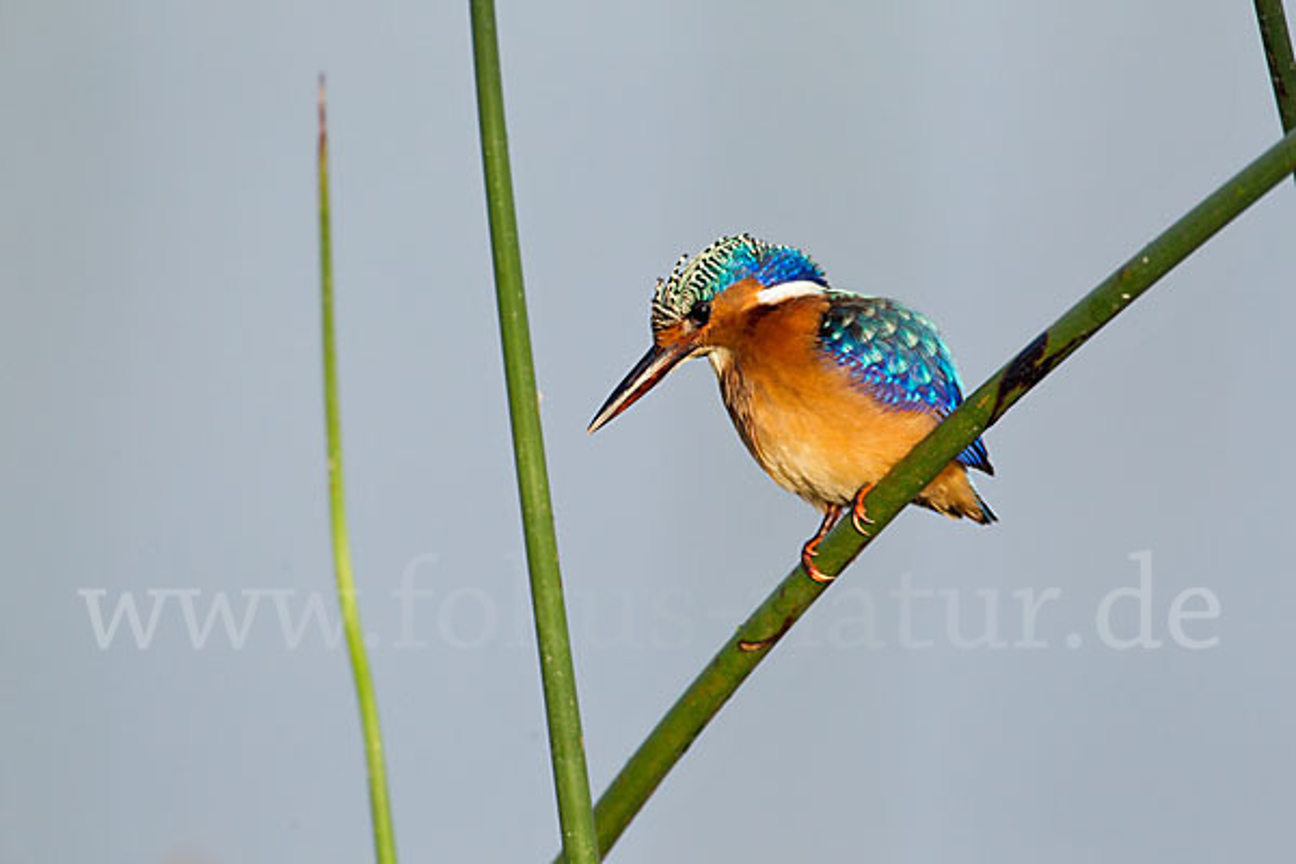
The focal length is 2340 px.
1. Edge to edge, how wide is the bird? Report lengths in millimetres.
It's about 45 millimetres across.
